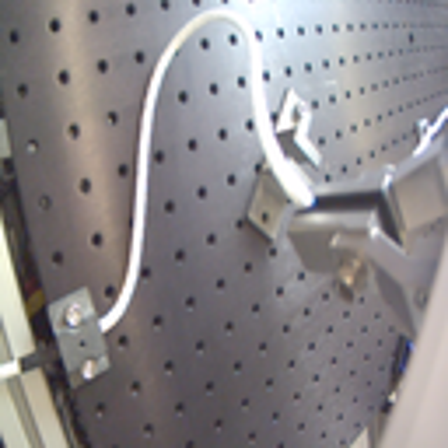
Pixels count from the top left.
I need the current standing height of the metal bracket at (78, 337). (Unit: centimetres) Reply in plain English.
In this pose, the height of the metal bracket at (78, 337) is 2.0 cm.

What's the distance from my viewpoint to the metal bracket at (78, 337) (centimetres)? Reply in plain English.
The depth of the metal bracket at (78, 337) is 18.3 cm.

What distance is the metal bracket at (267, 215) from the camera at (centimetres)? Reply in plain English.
Seen from the camera, the metal bracket at (267, 215) lies at a depth of 27.5 cm.

